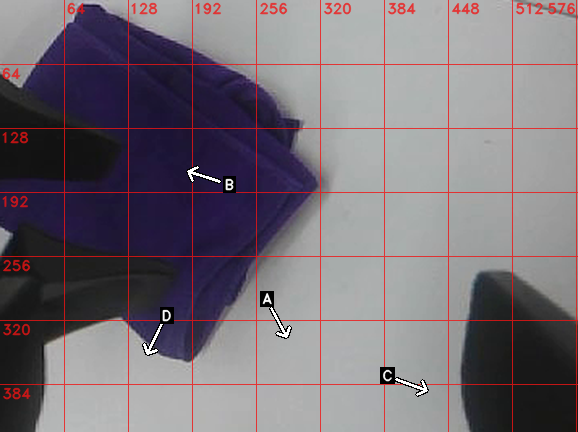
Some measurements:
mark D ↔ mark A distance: 7cm.
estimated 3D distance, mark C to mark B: 17cm.
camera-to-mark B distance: 42cm.
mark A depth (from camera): 44cm.
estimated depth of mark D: 44cm.
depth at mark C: 44cm.
